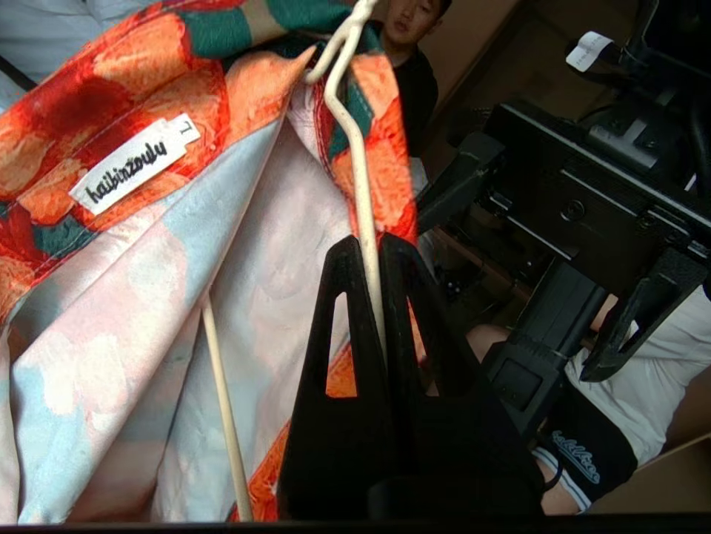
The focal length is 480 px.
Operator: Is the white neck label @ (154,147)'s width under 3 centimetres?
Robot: Yep
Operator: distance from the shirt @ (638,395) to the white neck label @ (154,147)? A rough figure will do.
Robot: 143 centimetres
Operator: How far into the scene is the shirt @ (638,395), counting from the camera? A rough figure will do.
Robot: 124 centimetres
